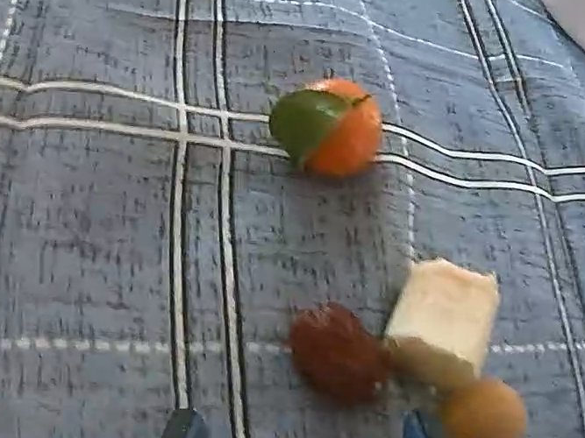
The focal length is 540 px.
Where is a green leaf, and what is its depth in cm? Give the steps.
Position in the image: (303, 118)
Endpoints: (280, 144), (327, 91)
Apparent size = √((327 − 280)² + (144 − 91)²) = 71 px
Physical size ≈ 2.3 cm
Depth = focal length × physical size ÷ apparent size = 540 × 2.3 ÷ 71 = 17.5 cm
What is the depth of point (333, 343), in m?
0.15
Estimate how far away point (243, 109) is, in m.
0.19
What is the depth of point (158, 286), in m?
0.15
